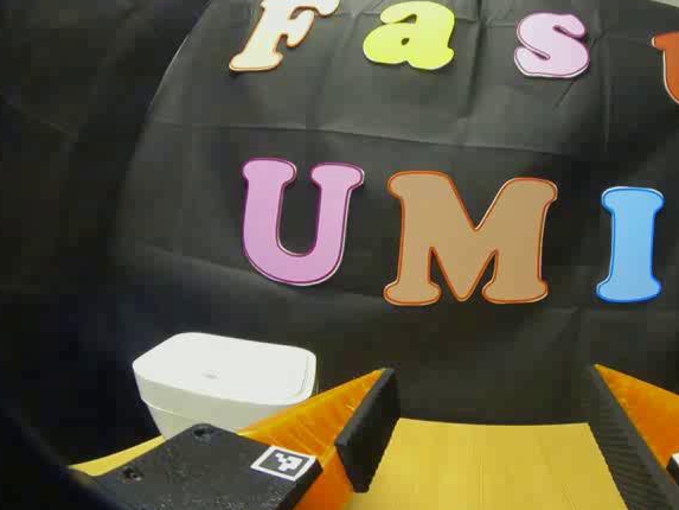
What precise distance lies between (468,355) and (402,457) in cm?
27.9

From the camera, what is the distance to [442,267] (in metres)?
0.708

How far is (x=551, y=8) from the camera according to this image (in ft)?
2.017

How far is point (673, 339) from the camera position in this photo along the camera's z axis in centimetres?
53.3

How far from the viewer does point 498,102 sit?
2.185 feet

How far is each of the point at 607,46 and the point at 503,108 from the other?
0.329m

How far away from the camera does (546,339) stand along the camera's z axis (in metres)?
0.656

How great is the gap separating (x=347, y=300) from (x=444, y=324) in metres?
0.204

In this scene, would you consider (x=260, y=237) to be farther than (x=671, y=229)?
Yes

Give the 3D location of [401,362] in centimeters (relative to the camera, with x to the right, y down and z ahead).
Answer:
(11.1, 25.5, 75.5)

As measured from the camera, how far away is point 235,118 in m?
0.879

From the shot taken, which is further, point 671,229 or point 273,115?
point 273,115

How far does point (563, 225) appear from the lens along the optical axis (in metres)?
0.627

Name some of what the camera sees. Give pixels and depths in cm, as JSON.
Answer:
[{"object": "table", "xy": [506, 475], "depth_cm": 50.9}]

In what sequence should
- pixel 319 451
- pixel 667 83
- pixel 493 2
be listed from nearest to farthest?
pixel 319 451 < pixel 667 83 < pixel 493 2

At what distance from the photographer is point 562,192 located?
2.035 feet

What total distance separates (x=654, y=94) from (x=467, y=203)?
52.2 centimetres

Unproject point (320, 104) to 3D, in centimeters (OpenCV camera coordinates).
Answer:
(-6.4, -37.4, 80.0)
